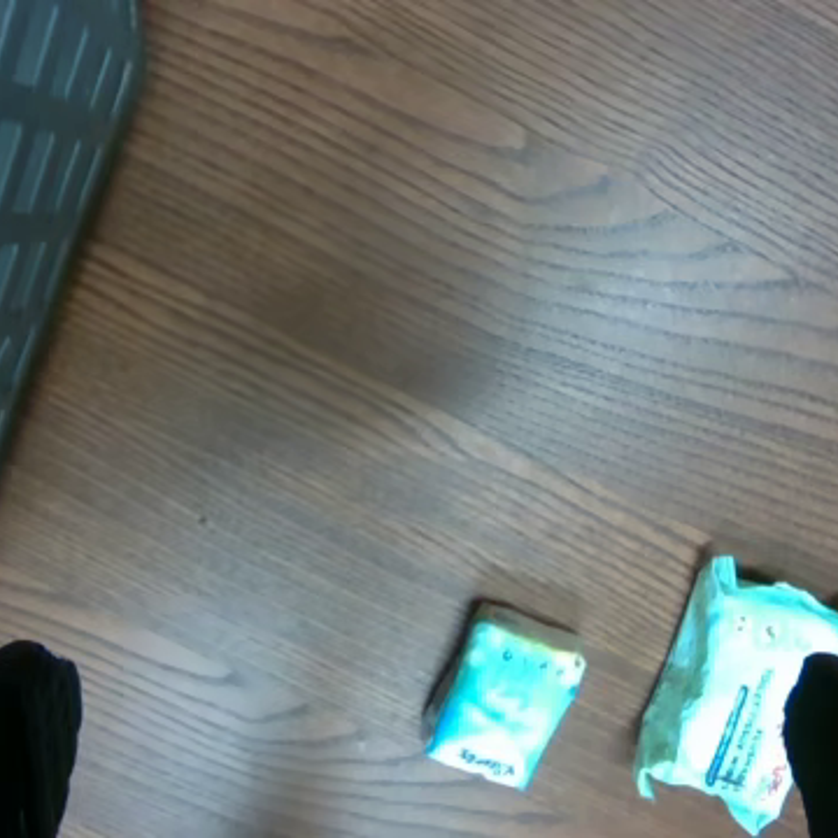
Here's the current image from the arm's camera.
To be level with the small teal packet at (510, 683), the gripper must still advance 0.18 meters.
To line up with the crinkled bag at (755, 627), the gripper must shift right.
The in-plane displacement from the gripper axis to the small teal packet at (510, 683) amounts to 0.04 meters right and 0.18 meters down.
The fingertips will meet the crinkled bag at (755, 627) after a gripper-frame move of 0.15 meters right, 0.16 meters down and 0.19 meters forward.
